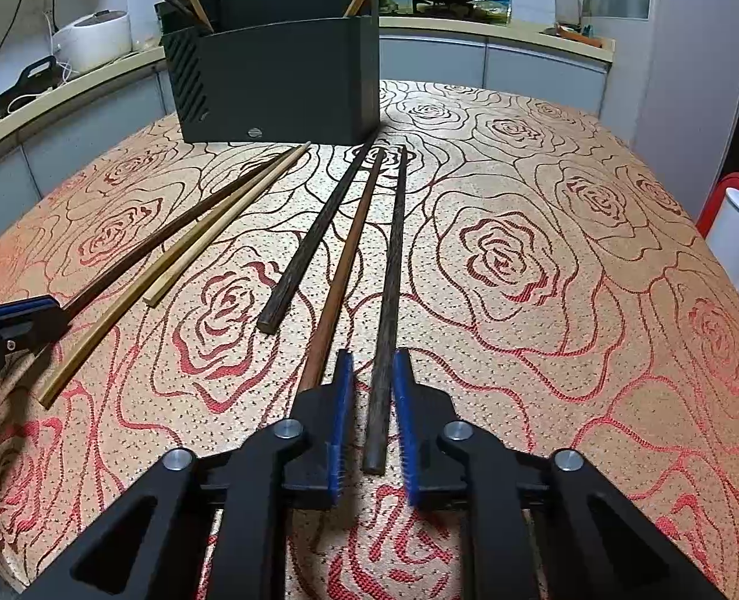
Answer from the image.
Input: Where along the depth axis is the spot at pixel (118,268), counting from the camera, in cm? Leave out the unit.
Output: 18
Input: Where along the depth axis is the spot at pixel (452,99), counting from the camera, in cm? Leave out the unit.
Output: 41
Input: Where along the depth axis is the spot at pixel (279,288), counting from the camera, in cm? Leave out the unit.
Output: 15
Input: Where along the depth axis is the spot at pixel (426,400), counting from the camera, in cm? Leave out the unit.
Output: 10
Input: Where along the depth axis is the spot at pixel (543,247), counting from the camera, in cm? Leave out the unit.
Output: 18
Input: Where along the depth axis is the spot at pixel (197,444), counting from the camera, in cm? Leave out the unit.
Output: 11
